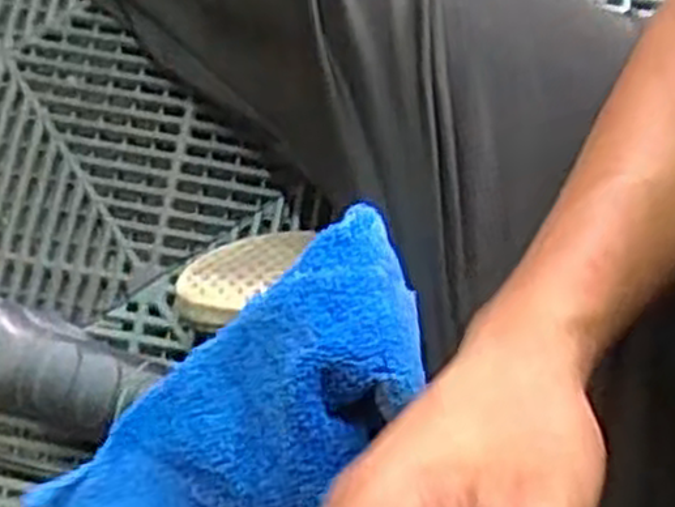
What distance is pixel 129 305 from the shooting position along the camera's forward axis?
66.1 centimetres

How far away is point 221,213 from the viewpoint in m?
0.67

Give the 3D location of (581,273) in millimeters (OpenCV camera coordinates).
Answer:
(87, 7, 356)

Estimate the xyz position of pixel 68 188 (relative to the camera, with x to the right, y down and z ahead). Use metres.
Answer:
(-0.182, -0.044, 0.678)

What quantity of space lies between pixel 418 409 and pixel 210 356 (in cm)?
20.1

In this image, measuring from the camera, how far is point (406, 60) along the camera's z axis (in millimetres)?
535

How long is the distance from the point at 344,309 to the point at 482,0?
206mm

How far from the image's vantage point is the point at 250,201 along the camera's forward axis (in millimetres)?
671

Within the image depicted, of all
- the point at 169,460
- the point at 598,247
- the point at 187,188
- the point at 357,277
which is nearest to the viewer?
the point at 598,247

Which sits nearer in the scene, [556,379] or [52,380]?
[556,379]

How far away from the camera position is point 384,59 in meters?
0.54

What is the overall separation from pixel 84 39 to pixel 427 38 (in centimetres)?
28.2

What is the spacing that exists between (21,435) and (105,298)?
10.2 cm

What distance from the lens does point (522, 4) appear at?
56.2cm

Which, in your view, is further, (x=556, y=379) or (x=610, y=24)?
(x=610, y=24)

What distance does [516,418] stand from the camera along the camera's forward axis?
312 millimetres

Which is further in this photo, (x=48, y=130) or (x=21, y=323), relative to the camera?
(x=48, y=130)

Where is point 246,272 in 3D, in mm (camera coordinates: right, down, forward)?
(-53, 11, 580)

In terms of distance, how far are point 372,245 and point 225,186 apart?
21.2 centimetres

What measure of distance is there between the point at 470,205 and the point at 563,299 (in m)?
0.19

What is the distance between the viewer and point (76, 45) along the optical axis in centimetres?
70.2

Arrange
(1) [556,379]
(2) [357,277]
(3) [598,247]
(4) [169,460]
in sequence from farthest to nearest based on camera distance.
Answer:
(4) [169,460] → (2) [357,277] → (3) [598,247] → (1) [556,379]

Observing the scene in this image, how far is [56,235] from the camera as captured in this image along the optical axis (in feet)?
2.21
